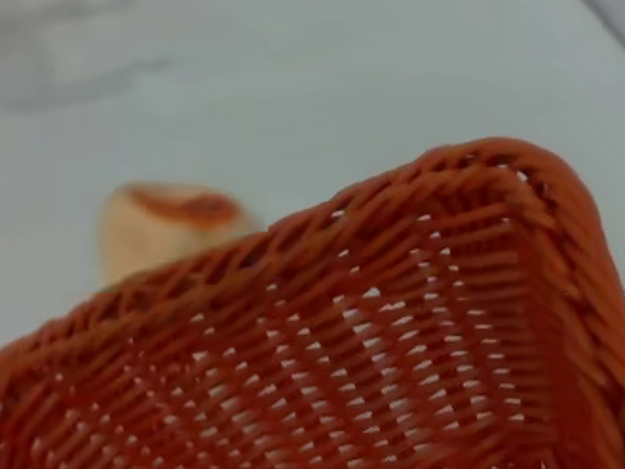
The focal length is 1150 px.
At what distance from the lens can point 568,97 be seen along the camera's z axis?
55.9 centimetres

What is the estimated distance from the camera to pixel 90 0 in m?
0.666

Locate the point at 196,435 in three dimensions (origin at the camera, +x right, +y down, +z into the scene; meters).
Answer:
(-0.037, 0.065, 0.373)

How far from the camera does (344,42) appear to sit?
2.009ft

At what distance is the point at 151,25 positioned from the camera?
0.641m

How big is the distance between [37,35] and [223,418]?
341 mm

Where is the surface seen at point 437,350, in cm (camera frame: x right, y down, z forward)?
(4.0, 3.7, 36.8)

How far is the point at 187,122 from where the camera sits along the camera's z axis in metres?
0.570

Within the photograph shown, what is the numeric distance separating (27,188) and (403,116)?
0.586 feet

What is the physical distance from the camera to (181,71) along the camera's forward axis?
605 millimetres

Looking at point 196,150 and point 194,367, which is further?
point 196,150

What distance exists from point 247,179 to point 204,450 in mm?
185

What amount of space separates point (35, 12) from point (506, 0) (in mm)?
261

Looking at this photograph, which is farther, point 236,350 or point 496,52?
point 496,52

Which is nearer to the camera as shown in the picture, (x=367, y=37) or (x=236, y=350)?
(x=236, y=350)

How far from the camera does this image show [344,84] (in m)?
0.584

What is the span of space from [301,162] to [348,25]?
0.120 m

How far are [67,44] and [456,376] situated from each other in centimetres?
34.9

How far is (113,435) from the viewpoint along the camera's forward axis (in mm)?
364

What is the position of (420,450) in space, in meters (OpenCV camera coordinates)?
(0.037, 0.073, 0.386)

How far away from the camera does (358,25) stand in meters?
0.624
